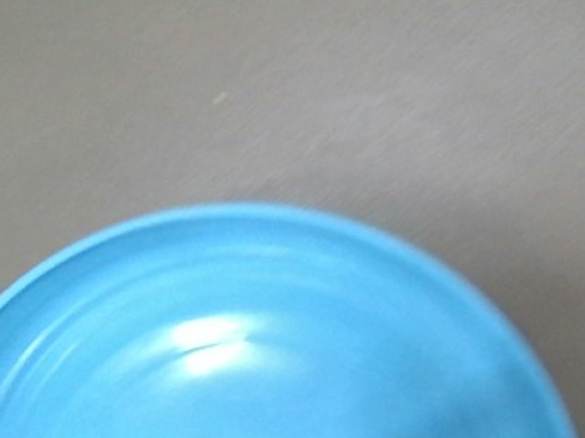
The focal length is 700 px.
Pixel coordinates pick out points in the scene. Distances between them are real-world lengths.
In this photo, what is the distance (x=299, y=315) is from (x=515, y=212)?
74 mm

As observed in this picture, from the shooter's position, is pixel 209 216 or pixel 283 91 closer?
pixel 209 216

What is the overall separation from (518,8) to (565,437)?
129 millimetres

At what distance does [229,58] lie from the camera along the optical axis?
0.222 metres

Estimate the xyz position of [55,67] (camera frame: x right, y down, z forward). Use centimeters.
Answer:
(-7.2, -4.5, 22.6)

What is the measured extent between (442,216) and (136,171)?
9.5 centimetres

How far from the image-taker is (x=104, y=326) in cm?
20.9

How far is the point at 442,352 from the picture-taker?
0.660 ft

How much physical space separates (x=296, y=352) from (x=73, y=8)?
124mm

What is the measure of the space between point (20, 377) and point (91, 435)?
2.7 cm

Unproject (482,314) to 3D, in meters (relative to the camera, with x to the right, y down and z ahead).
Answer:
(0.054, 0.027, 0.194)

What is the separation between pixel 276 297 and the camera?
20.7cm

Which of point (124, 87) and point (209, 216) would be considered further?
point (124, 87)

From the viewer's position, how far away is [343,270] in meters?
0.203

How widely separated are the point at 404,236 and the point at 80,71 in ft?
0.364

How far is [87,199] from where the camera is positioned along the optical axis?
0.223 m

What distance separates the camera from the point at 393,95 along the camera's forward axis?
21.8 centimetres

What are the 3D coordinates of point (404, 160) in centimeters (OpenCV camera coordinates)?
(3.5, -1.8, 21.7)

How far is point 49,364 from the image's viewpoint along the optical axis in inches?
8.22

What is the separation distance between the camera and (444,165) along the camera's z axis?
21.6 centimetres
